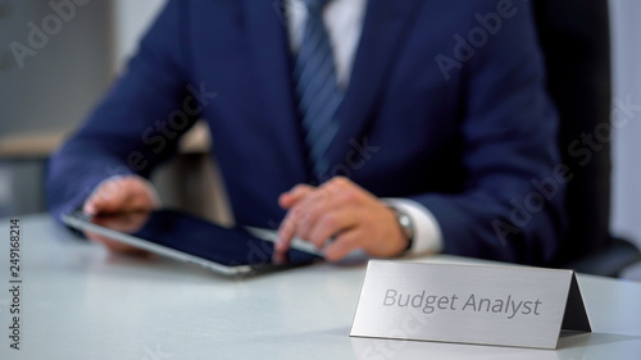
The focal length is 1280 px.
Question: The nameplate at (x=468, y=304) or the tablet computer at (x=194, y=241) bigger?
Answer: the tablet computer

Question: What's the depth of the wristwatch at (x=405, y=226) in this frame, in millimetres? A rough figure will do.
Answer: 1223 millimeters

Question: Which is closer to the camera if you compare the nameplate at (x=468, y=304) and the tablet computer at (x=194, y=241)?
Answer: the nameplate

